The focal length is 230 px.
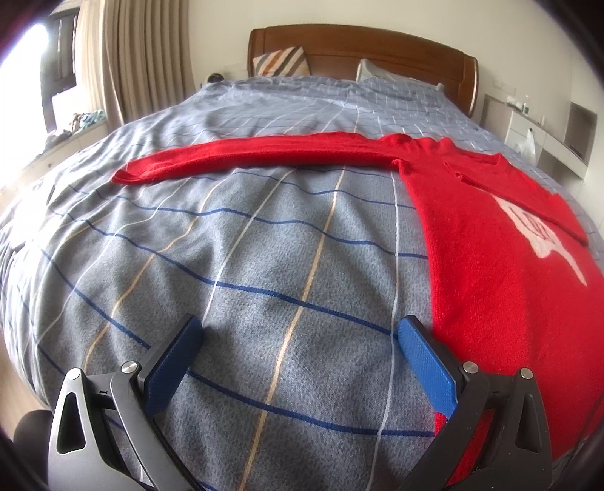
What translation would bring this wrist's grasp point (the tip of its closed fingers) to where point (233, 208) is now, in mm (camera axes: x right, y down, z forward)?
(-43, -63, 20)

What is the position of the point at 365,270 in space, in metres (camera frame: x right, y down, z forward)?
(0.034, 0.010, 0.116)

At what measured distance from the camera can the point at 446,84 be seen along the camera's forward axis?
1.089 meters

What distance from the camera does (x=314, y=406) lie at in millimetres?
72

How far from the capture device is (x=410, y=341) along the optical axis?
0.081 metres

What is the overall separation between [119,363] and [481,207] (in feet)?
0.905

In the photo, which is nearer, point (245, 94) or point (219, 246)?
point (219, 246)

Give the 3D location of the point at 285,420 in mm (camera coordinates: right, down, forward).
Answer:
(-5, 63, 70)

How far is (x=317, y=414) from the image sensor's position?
0.070 meters

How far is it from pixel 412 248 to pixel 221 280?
0.109 m

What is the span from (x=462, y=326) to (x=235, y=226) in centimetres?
13.6

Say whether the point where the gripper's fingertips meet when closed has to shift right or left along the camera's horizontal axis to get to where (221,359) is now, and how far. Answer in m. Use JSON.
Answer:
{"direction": "left", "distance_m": 0.032}

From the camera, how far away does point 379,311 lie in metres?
0.098

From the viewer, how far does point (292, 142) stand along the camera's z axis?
9.97 inches

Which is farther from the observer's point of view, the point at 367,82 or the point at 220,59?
the point at 220,59

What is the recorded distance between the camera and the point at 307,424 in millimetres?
69

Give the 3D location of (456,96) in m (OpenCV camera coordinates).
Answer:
(1.149, -1.125, 1.117)

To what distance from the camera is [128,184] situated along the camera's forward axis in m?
0.201

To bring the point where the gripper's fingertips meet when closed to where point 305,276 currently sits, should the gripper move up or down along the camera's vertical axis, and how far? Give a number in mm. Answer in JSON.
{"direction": "up", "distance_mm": 22}

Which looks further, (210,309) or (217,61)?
(217,61)

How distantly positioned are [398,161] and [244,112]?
38.8 centimetres

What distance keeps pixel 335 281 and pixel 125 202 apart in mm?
198

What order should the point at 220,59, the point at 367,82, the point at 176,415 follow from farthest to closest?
the point at 220,59 → the point at 367,82 → the point at 176,415

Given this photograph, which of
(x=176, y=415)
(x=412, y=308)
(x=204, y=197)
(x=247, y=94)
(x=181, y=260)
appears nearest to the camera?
(x=176, y=415)

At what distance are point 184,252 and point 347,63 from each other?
5.695 feet

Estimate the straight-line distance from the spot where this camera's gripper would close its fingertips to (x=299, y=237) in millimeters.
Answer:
43

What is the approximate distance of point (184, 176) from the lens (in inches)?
7.93
